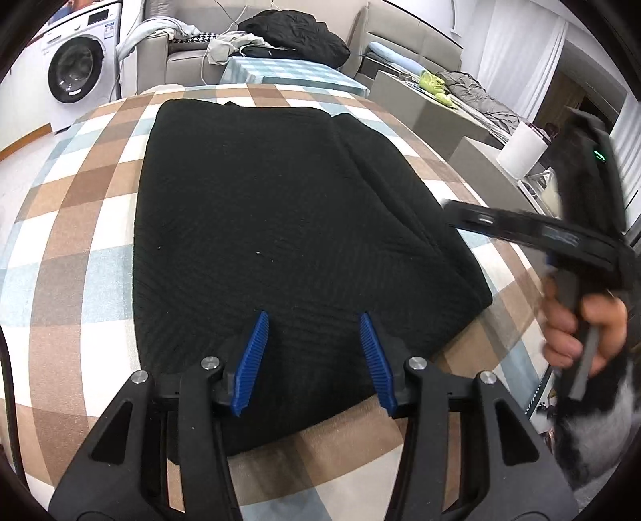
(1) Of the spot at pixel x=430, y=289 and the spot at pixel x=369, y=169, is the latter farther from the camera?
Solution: Yes
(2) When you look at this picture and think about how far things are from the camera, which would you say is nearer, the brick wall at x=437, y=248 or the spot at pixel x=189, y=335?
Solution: Not in the image
